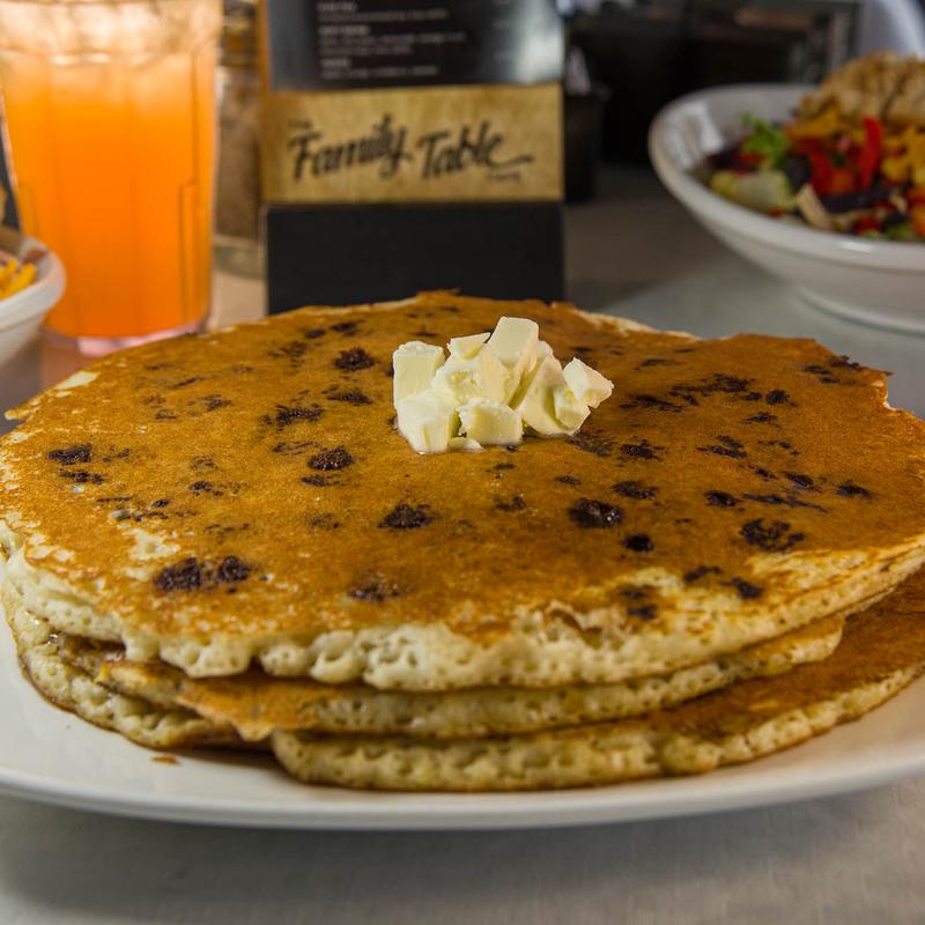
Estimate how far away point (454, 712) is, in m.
0.386
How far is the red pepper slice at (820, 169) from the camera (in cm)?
73.6
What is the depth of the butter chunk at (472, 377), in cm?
45.0
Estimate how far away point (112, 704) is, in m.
0.405
